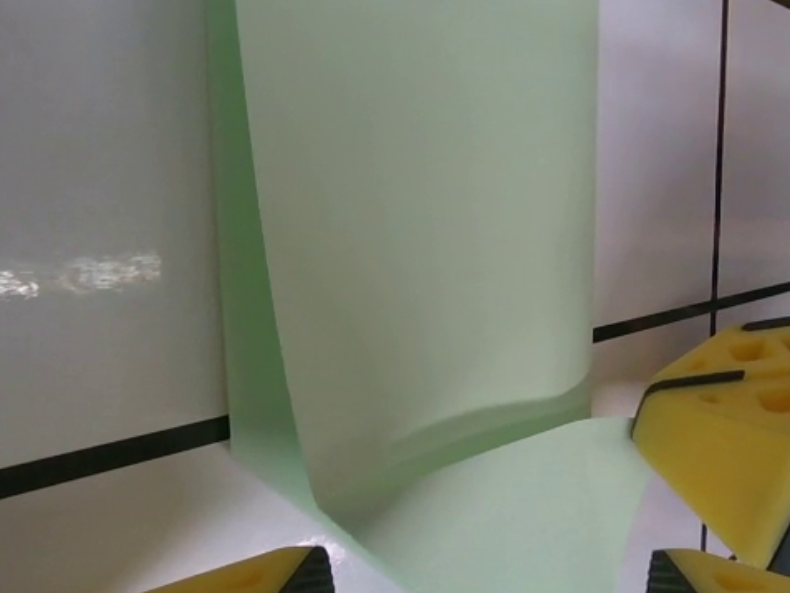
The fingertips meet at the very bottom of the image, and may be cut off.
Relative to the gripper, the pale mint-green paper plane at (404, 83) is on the left.
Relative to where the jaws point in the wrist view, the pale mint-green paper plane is 6.1 cm up.
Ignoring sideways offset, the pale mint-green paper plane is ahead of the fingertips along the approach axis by 5.8 cm.
